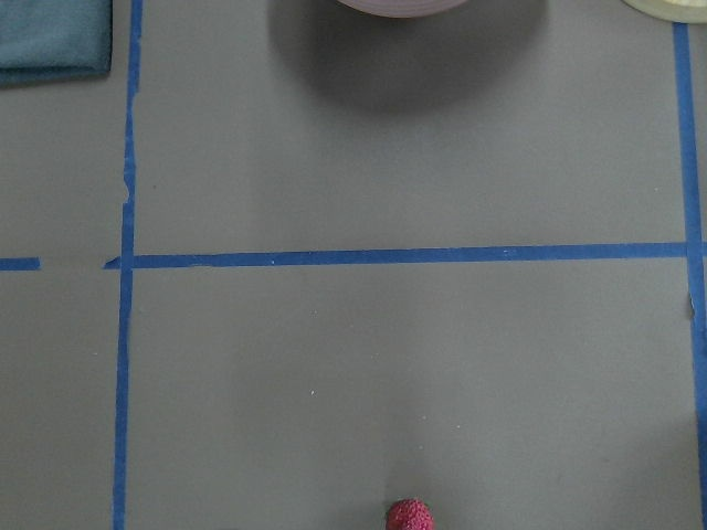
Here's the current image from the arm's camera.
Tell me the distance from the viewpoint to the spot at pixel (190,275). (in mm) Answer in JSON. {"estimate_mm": 378}
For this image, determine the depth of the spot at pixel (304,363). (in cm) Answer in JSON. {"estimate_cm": 36.3}
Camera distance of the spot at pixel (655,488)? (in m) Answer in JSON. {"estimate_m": 0.330}
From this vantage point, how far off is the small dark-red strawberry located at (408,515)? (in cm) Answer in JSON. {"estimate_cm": 32.4}
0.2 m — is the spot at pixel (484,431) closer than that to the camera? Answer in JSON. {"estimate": false}
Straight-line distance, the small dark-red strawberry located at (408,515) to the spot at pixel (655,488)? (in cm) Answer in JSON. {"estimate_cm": 16.2}
